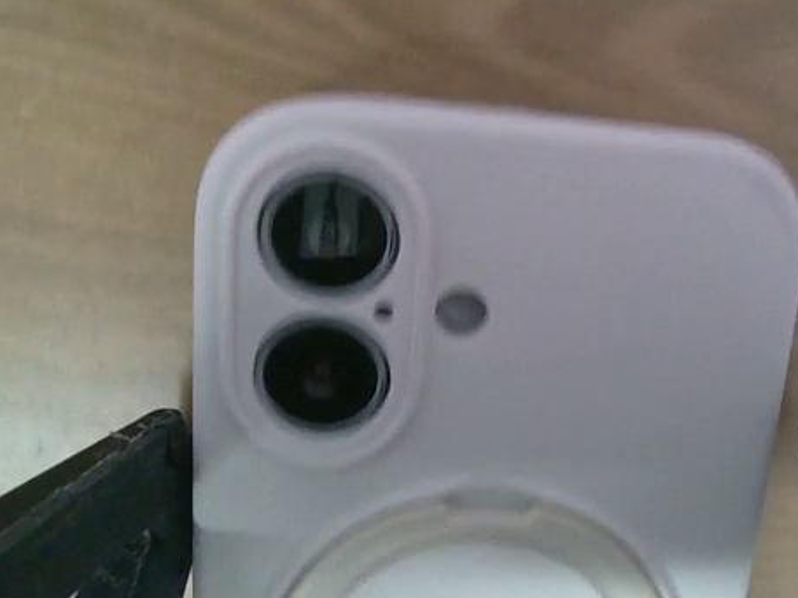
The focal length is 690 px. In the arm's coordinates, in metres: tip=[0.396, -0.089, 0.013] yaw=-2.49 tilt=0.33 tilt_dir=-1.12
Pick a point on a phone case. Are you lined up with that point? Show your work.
Phone case: pixel (557, 467)
Spot straight below the gripper: (506, 444)
Error right in the picture ≈ 0.006 m
Error up in the picture ≈ 0.001 m
Picture right, in the arm's axes = (cos(yaw), sin(yaw)) = (cos(-2.49), sin(-2.49)) = (-0.795, -0.606)
Picture up, in the arm's axes = (-sin(yaw), cos(yaw)) = (0.606, -0.795)
Move = error right × picture right + error up × picture up = 0.006 × (-0.795, -0.606) + 0.001 × (0.606, -0.795) = (-0.004, -0.004) m
Goal = tip + move = (0.396, -0.089) + (-0.004, -0.004) = (0.392, -0.093) m
Distance to move = √((-0.004)² + (-0.004)²) = 0.006 m
Lined up (within 0.02 m)? 0.006 < 0.02, so yes
